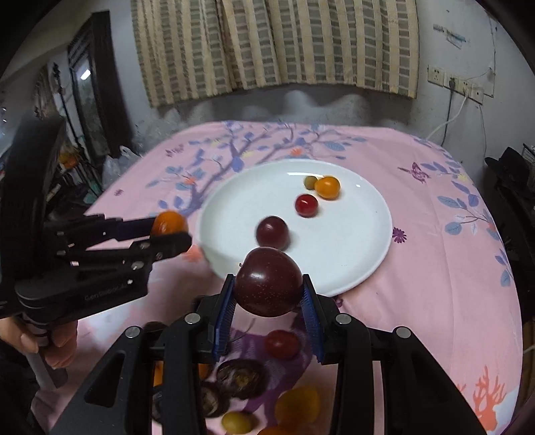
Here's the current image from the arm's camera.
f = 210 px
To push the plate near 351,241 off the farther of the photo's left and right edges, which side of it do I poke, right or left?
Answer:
right
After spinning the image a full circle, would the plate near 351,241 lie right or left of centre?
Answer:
right
